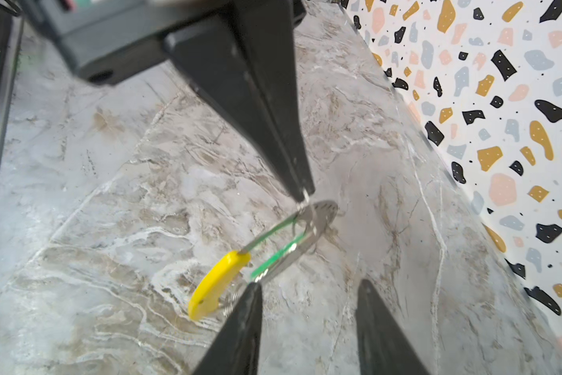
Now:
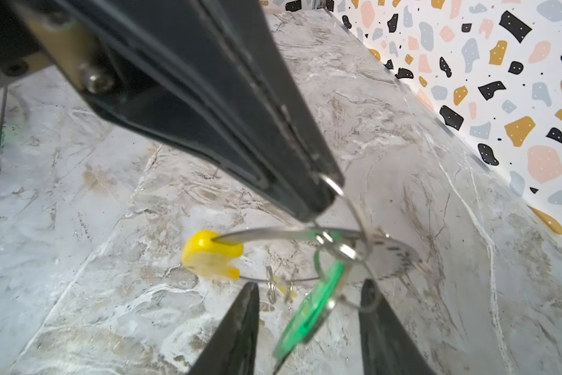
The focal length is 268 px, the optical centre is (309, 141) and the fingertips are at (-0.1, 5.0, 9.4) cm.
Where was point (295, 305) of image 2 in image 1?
[266, 257]
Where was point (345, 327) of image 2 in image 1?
[309, 291]
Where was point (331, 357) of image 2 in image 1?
[294, 313]
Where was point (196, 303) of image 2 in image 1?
[186, 248]
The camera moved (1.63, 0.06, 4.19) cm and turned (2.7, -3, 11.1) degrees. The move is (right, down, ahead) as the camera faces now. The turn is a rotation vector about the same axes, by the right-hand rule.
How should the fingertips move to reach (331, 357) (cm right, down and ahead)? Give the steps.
Same point in image 1: (294, 313)
Lens distortion: small
With the camera's turn undone = (294, 313) rotated by (-2.7, 3, -11.1) degrees = (343, 330)
Disparity in y = 330 - 357 = -27 px
Pixels from centre = 330 - 141 = 189 px
Depth = (focal length · move down - pixels from centre · move ahead) / disparity = (268 · 0.06 - 189 · 4.19) / (-27) = (16.08 - 791.91) / (-27) = -775.83 / (-27) = 28.7 cm
Right of the camera ≈ 2.4 cm
Down from the camera ≈ 21.7 cm
Offset = (right, down, depth) - fingertips = (2.4, 21.7, 28.7) - (-0.1, 5.0, 9.4) = (2.5, 16.7, 19.3) cm
If I closed now, would that point be between the fingertips? no
